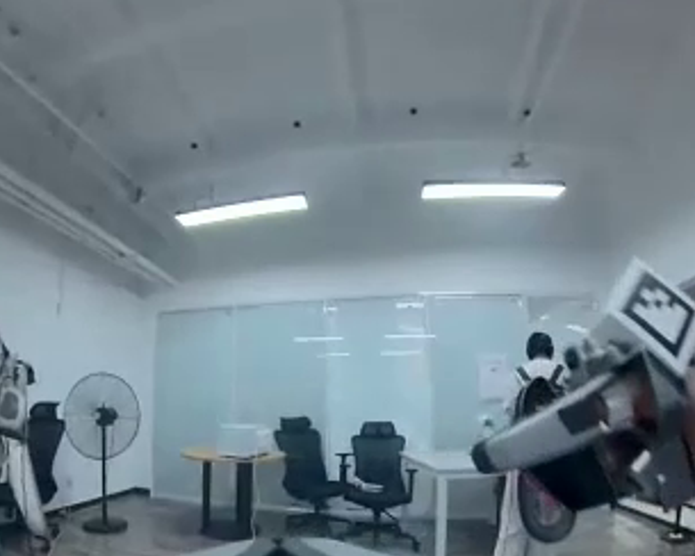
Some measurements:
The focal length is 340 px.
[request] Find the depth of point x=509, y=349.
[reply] Its depth is about 3.82 m.
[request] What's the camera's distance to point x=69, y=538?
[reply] Its depth is about 1.66 m.
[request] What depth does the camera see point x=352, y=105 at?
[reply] Point x=352, y=105 sits about 3.32 m away.
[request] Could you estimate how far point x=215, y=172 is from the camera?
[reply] 3.58 m or so.
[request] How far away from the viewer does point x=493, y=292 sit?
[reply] 4.07 m or so.
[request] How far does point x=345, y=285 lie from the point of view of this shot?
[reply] Approximately 4.20 m.
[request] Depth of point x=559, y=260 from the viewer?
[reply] Somewhere near 4.15 m.
